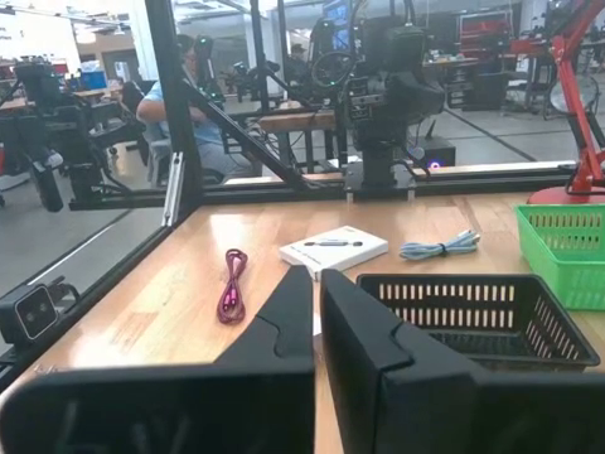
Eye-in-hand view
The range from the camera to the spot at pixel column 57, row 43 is 376.6 cm.
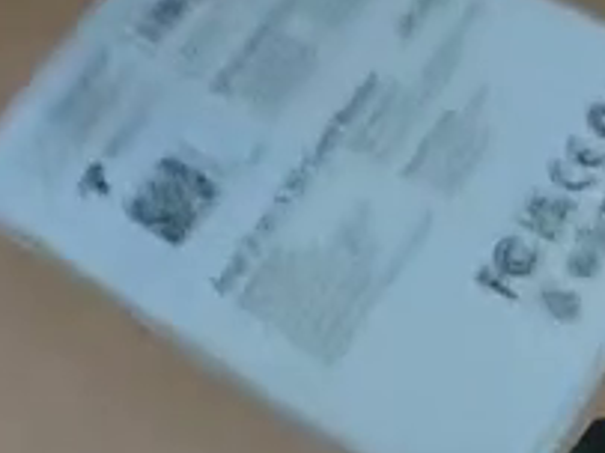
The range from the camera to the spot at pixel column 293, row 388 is 15.3 cm.
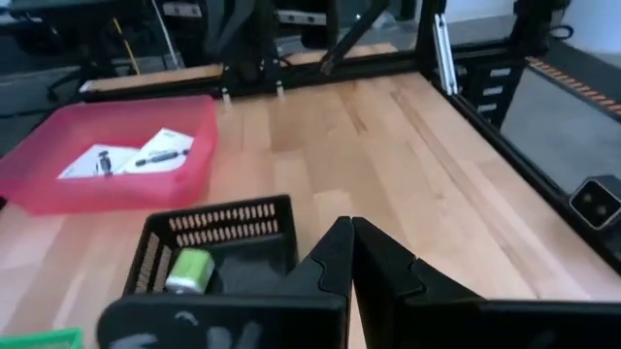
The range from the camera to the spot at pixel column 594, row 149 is 175.1 cm.
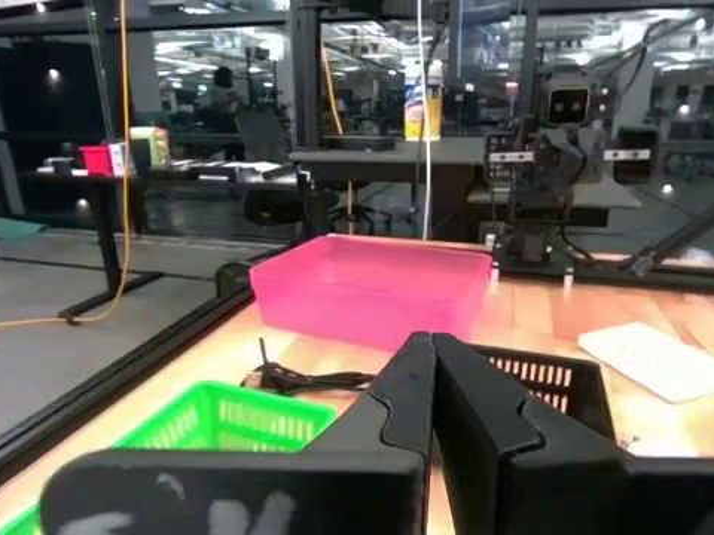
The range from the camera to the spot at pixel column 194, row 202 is 401.9 cm.
